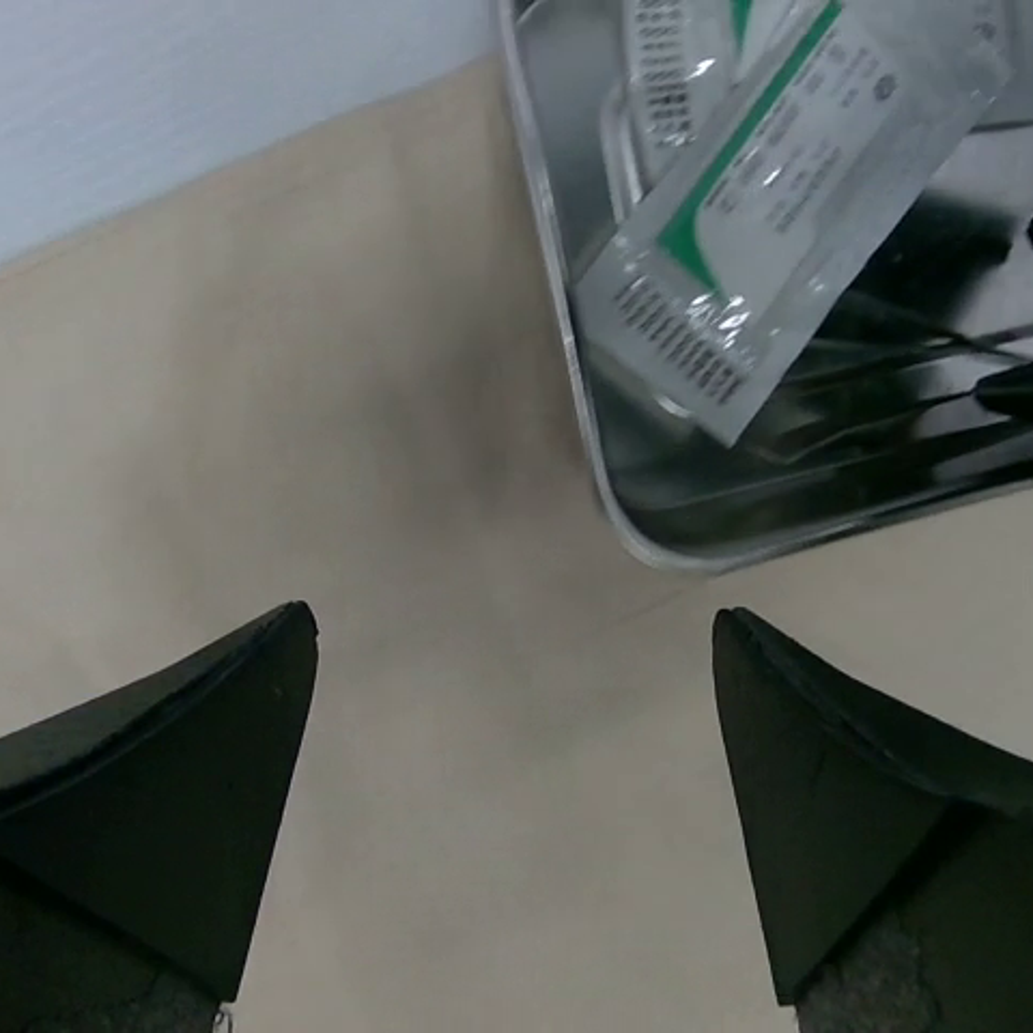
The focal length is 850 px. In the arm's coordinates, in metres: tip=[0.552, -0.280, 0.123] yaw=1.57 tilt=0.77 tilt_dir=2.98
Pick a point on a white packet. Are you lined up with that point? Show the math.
White packet: at (728, 267)
Going straight down, the gripper lands at: (478, 544)
Error right in the picture ≈ 0.069 m
Error up in the picture ≈ 0.078 m
Picture right, in the arm's axes = (cos(yaw), sin(yaw)) = (cos(1.57), sin(1.57)) = (0.001, 1.000)
Picture up, in the arm's axes = (-sin(yaw), cos(yaw)) = (-1.000, 0.001)
Move = error right · picture right + error up · picture up = 0.069 · (0.001, 1.000) + 0.078 · (-1.000, 0.001) = (-0.078, 0.069) m
New position = tip + move = (0.552, -0.280) + (-0.078, 0.069) = (0.474, -0.211) m
Length of the move = √((-0.078)² + 0.069²) = 0.104 m
Lined up (within 0.02 m)? 0.104 ≥ 0.02, so no
